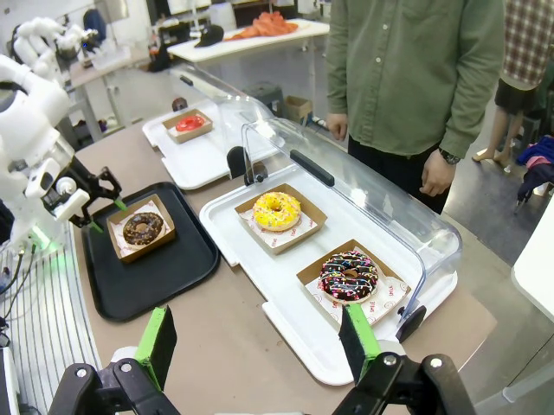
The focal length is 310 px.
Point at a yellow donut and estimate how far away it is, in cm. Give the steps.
Pixel: (275, 209)
Edge pixels: (254, 211), (300, 211)
Size in the image = 300 - 254 = 46 px
Actual size ~ 9.1 cm
Distance = focal length * actual size / size in the image = 310 * 9.1 / 46 = 61.3 cm
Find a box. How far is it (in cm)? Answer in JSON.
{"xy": [116, 218], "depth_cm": 66.2}
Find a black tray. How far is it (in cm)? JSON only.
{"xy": [127, 290], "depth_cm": 54.1}
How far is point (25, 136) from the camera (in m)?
0.40
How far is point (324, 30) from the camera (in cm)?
177.9
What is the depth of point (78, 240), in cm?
64.3
